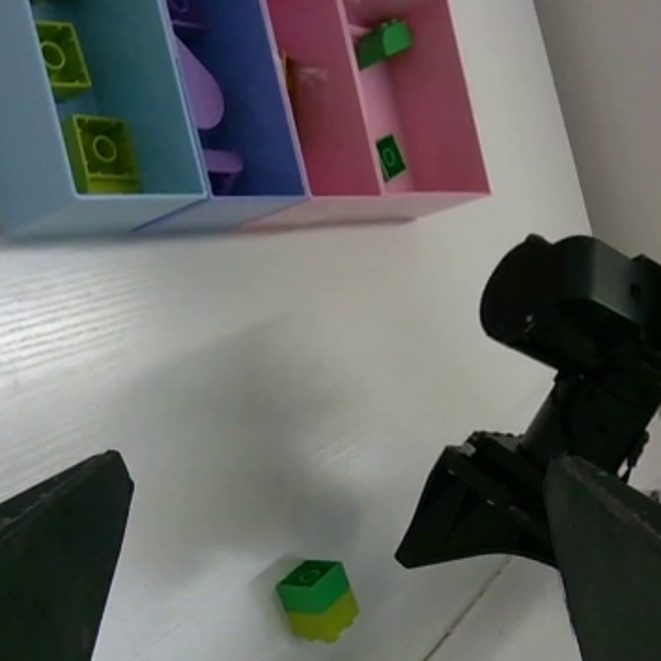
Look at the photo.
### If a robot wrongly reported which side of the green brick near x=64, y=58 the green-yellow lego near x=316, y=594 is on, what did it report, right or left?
left

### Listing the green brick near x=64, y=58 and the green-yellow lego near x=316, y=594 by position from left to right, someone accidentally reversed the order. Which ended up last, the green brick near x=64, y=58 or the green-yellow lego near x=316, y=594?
the green brick

